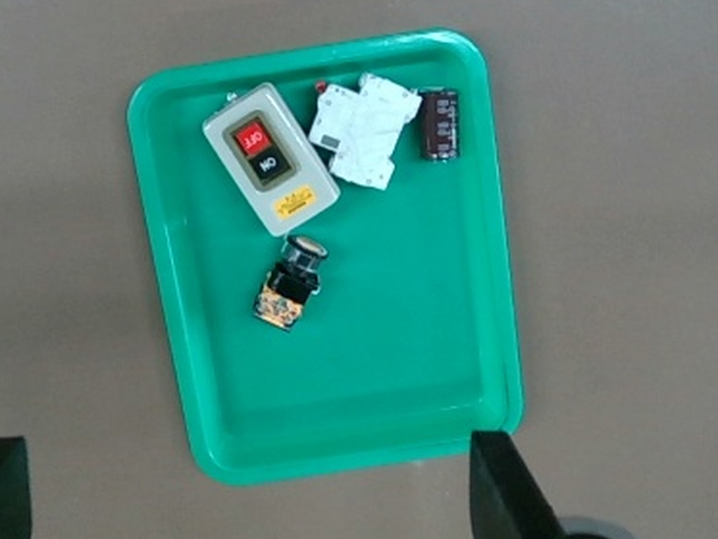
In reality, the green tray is 27 centimeters wide.
